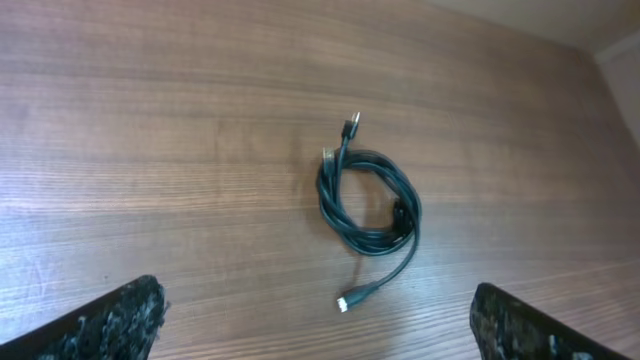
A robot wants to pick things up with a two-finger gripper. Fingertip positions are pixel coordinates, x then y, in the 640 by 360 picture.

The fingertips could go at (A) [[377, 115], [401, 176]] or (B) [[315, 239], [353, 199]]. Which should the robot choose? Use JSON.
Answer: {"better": "B", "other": "misses"}

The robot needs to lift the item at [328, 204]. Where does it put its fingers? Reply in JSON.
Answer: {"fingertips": [[324, 236], [351, 213]]}

